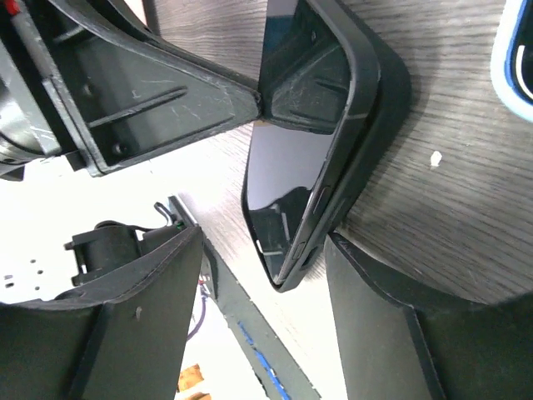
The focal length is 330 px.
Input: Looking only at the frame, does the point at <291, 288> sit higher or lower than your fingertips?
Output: Lower.
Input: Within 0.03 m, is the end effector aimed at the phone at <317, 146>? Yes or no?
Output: No.
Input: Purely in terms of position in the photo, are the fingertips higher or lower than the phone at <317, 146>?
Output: Lower.
